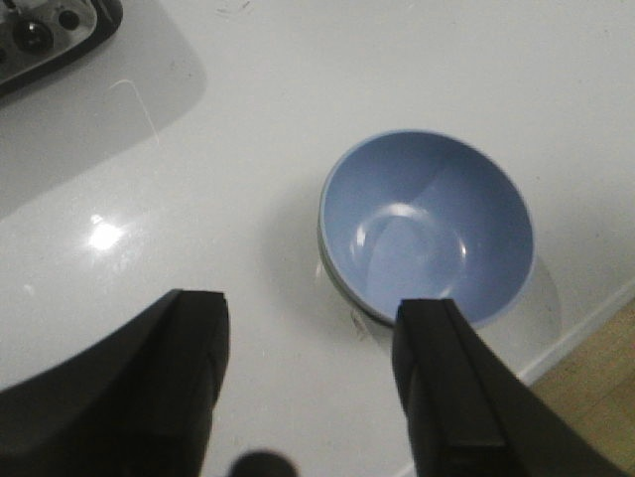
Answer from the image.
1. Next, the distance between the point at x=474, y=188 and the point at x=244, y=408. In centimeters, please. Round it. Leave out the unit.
21
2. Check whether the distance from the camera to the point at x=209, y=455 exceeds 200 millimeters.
yes
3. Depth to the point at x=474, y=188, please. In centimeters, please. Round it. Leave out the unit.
34
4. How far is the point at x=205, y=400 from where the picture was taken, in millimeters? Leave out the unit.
91
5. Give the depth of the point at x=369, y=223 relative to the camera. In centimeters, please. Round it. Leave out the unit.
34
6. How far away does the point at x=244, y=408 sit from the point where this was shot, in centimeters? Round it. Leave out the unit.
32
